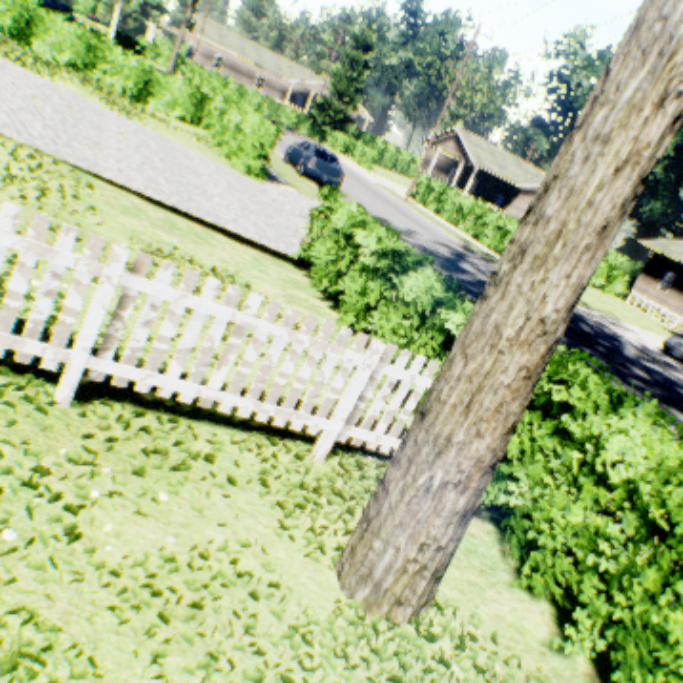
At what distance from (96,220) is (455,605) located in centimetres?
849

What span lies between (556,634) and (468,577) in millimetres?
955

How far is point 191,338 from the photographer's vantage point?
18.9 ft

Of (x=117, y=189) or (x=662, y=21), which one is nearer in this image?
(x=662, y=21)

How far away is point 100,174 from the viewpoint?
12.8 meters

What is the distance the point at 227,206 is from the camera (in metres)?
16.1

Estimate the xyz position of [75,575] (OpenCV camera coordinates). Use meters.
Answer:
(-1.64, 1.49, 4.11)

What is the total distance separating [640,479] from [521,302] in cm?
209

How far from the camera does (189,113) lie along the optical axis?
30569 mm

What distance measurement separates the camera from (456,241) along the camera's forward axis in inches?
1316

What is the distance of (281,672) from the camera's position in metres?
3.89

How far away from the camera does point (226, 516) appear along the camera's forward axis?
5242 millimetres

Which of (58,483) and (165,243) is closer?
(58,483)

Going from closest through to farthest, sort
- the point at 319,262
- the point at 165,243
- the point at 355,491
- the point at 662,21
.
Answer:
the point at 662,21
the point at 355,491
the point at 165,243
the point at 319,262

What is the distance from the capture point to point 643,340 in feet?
92.0

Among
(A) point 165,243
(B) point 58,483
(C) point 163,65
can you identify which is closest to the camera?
(B) point 58,483

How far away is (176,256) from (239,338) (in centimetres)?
564

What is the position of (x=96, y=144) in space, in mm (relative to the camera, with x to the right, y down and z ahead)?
(-5440, -4483, 15303)

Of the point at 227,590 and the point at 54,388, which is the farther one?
the point at 54,388

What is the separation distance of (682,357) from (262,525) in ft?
83.9

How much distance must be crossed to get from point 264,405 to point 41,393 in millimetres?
1866

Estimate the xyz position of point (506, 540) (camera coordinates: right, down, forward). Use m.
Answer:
(1.86, 2.24, 6.54)

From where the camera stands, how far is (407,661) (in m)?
4.40
